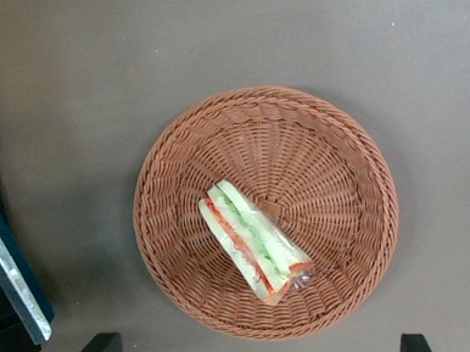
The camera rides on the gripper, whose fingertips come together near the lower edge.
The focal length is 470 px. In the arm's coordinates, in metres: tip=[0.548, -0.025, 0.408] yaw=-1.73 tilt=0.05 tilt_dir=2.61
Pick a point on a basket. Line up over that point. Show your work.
Basket: at (295, 152)
Where the gripper would land: (293, 162)
Gap right in the image: about 0.001 m
Gap up in the image: about 0.011 m
Image right, in the arm's axes = (cos(yaw), sin(yaw)) = (cos(-1.73), sin(-1.73)) = (-0.159, -0.987)
Image up, in the arm's axes = (-sin(yaw), cos(yaw)) = (0.987, -0.159)
Move = gap right * image right + gap up * image up = 0.001 * (-0.159, -0.987) + 0.011 * (0.987, -0.159) = (0.011, -0.003) m
Target = tip + move = (0.548, -0.025) + (0.011, -0.003) = (0.559, -0.028) m
Length of the move = sqrt(0.011^2 + (-0.003)^2) = 0.011 m
Lined up to begin with (within 0.02 m)? 0.011 < 0.02, so yes
